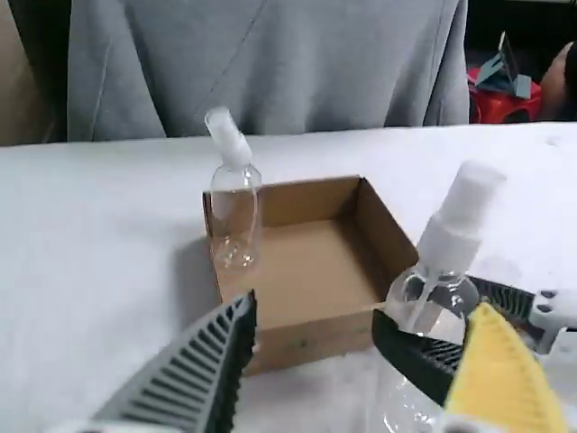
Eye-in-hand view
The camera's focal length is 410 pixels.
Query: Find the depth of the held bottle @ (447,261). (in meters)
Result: 0.178 meters
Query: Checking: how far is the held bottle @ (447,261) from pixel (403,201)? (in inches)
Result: 12.3 inches
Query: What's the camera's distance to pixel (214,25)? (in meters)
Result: 0.461 meters
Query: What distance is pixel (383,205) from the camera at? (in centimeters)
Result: 37.1 centimeters
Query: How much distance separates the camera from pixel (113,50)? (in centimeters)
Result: 46.0 centimeters
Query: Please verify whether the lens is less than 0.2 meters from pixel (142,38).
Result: no
